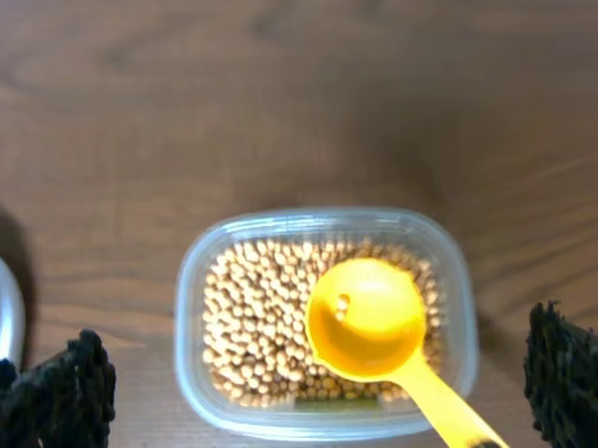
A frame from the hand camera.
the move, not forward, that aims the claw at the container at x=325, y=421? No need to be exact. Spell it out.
Ten millimetres to the right, one hundred eighteen millimetres down
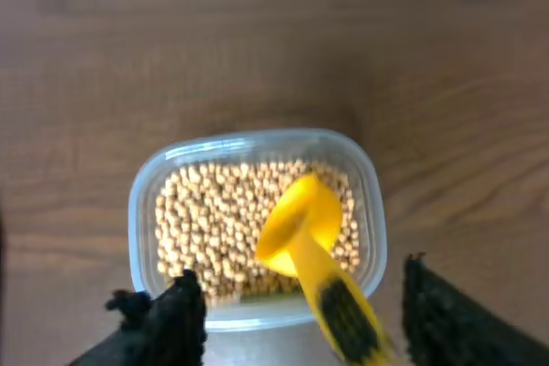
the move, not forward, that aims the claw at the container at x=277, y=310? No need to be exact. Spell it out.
Ten millimetres to the left, eighty-eight millimetres down
